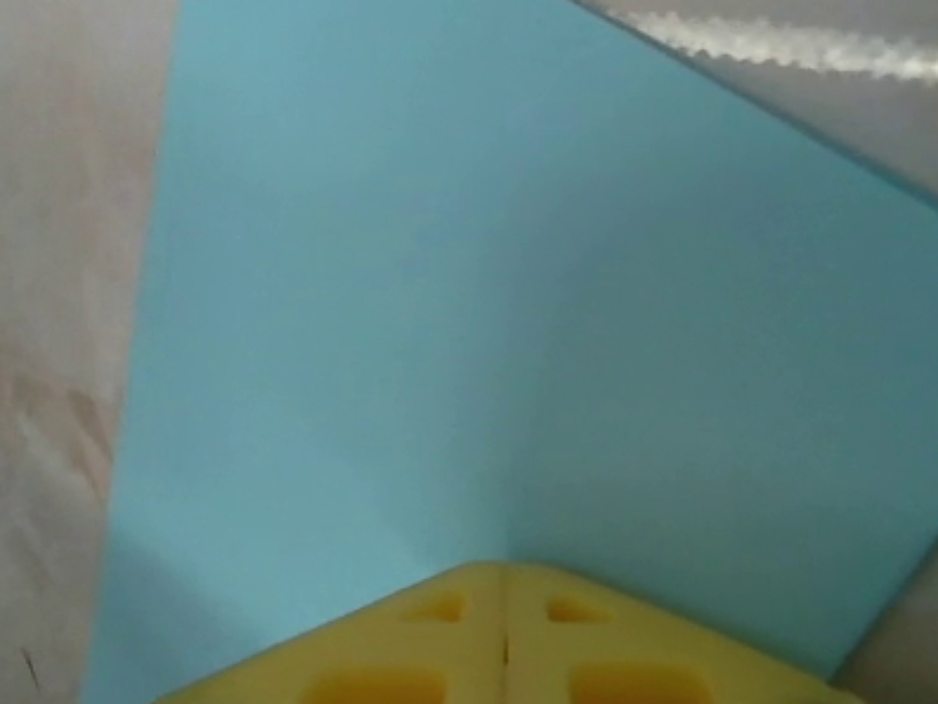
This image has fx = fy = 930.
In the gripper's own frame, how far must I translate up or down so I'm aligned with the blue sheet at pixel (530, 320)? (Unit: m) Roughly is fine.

Up by 0.03 meters.

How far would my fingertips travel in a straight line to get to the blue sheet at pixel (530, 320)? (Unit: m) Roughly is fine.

About 0.03 meters.

